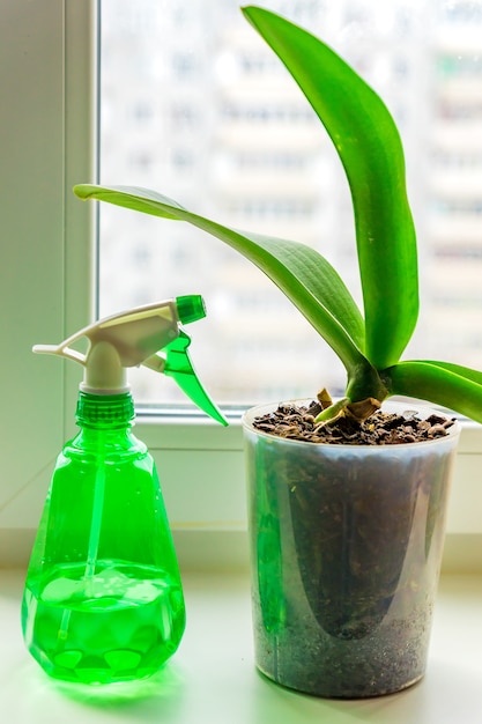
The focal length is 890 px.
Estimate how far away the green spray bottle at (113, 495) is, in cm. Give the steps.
Opposite edges: (135, 309), (120, 681)
Physical span ≈ 23.4 cm
Apparent span = √((135 − 120)² + (681 − 309)²) = 372 px
Depth = focal length × physical span ÷ apparent span = 890 × 23.4 ÷ 372 = 56.0 cm
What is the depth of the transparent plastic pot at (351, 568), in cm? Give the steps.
Opposite edges: (307, 401), (307, 694)
Physical span ≈ 17.3 cm
Apparent span = 694 − 401 = 293 px
Depth = focal length × physical span ÷ apparent span = 890 × 17.3 ÷ 293 = 52.5 cm
